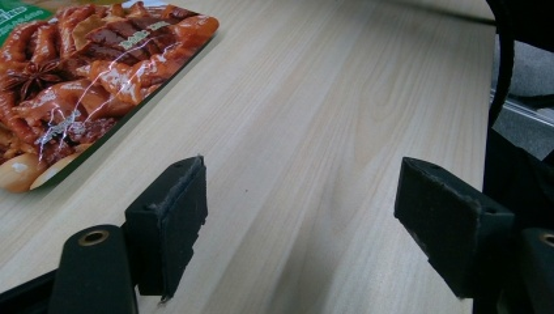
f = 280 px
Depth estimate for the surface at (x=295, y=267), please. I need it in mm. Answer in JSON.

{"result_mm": 130}

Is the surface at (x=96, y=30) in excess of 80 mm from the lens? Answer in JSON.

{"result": true}

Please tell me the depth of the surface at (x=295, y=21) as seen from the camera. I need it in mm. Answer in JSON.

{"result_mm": 231}

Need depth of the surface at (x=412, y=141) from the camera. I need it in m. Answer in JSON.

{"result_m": 0.176}

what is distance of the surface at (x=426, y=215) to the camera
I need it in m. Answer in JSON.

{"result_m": 0.084}

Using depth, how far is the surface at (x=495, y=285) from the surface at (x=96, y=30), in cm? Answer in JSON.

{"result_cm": 23.6}

